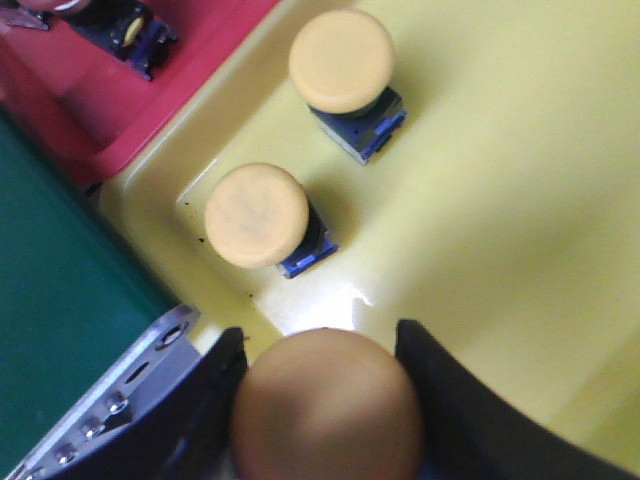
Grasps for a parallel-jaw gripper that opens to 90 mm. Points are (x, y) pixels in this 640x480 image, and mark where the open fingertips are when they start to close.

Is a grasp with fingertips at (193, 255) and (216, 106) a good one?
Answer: No

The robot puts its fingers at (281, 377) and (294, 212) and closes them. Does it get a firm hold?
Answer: No

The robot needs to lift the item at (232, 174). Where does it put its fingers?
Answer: [[243, 291], [308, 158]]

